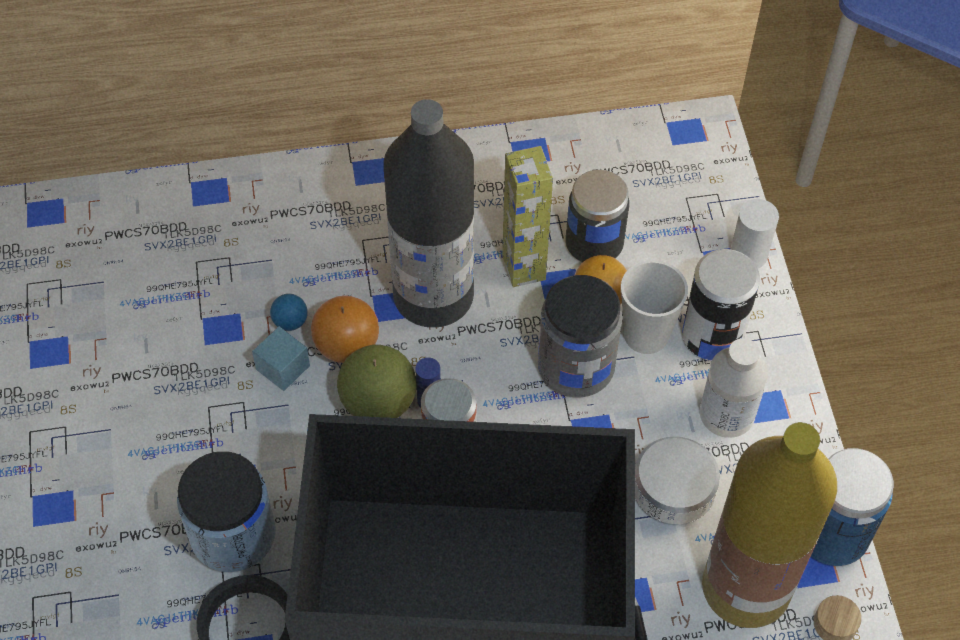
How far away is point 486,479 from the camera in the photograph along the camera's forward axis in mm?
1575

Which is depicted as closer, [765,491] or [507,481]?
[765,491]

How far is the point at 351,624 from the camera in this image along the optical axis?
1.39m

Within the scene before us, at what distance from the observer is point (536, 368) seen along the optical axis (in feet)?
5.64

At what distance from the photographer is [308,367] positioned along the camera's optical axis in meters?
1.72

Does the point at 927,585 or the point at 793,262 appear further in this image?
the point at 793,262

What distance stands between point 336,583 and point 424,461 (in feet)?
0.51

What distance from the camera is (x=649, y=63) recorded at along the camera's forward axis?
1.84 meters

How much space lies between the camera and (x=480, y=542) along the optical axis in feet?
5.28

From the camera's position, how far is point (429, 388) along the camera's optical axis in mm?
1551

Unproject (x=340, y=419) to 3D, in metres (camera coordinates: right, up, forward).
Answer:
(-0.128, -0.092, 1.493)

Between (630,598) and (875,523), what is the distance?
27.4cm

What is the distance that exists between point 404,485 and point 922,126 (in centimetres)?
167.6

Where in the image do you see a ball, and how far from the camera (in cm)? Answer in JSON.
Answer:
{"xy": [288, 312], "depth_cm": 171.1}

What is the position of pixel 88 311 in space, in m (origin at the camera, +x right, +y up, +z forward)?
(-0.423, 0.009, 1.753)

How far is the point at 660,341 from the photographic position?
5.594ft

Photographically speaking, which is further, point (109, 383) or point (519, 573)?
point (109, 383)

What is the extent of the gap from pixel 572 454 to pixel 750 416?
0.750 ft
